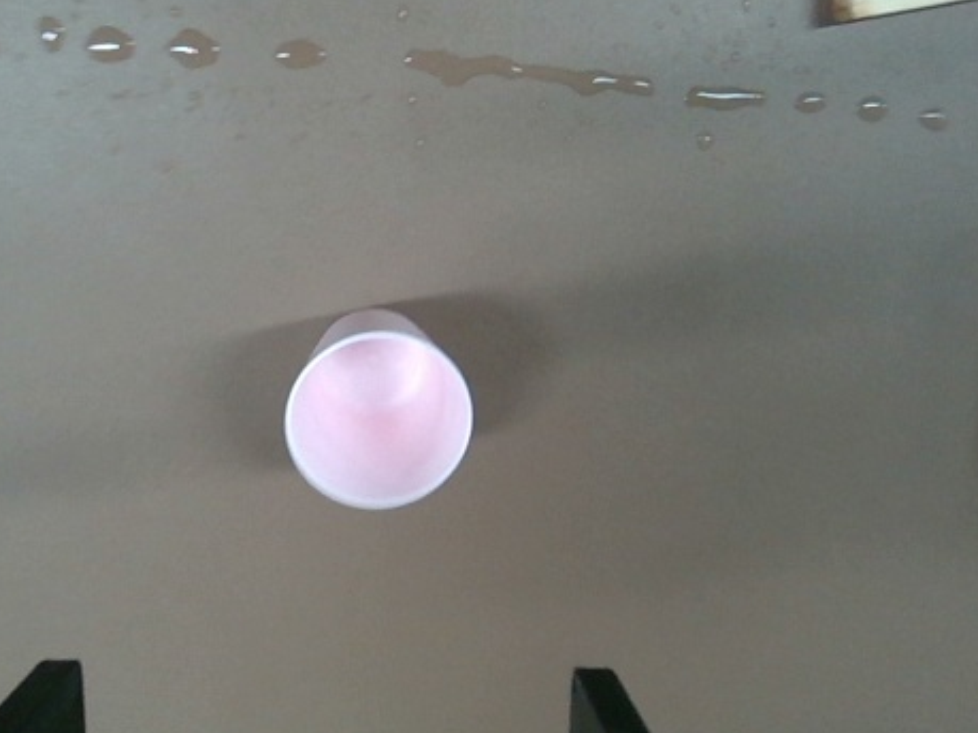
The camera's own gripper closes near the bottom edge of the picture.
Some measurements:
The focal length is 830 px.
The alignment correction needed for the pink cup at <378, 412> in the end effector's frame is 0.3 in right and 1.3 in up.
